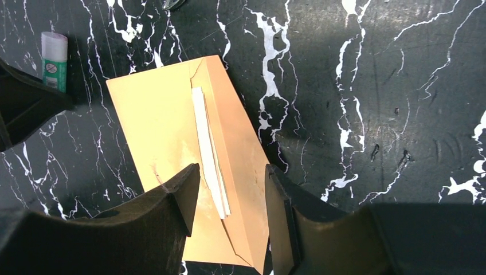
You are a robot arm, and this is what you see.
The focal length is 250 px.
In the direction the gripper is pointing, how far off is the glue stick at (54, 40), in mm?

About 144 mm

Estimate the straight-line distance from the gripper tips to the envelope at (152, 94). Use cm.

About 13.0 cm

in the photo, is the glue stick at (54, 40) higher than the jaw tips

Yes

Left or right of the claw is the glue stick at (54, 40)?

Left

